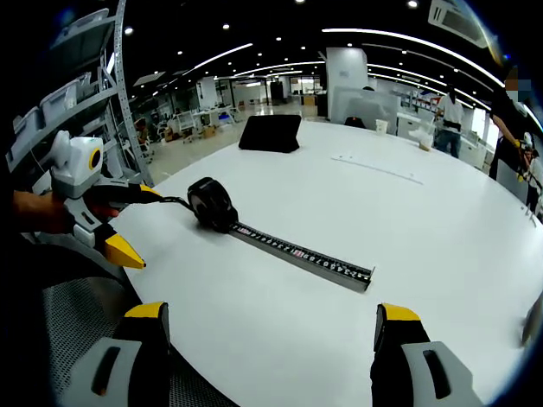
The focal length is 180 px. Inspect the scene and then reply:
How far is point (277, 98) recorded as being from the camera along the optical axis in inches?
194.66

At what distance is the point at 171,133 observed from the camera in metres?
4.007

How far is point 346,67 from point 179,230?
510.6cm

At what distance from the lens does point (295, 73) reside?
4.624 metres

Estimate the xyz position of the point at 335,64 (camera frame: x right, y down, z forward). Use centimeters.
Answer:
(160.5, -362.4, 350.4)

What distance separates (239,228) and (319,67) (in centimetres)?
601.7

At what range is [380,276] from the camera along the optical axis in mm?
205

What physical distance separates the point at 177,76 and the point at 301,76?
3686 mm

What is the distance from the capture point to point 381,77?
3961 mm

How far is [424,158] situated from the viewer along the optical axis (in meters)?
0.565

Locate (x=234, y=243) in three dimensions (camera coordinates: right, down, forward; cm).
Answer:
(-5.9, 6.3, 28.4)

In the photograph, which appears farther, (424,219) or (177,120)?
(177,120)

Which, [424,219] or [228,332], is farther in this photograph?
[424,219]

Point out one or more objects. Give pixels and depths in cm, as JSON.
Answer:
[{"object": "blade", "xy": [305, 256], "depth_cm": 23.8}]

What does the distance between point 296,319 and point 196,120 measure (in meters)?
4.635

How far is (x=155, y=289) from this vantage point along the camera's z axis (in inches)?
8.42

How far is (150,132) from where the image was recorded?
13.960ft

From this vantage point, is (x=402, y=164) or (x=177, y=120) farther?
(x=177, y=120)
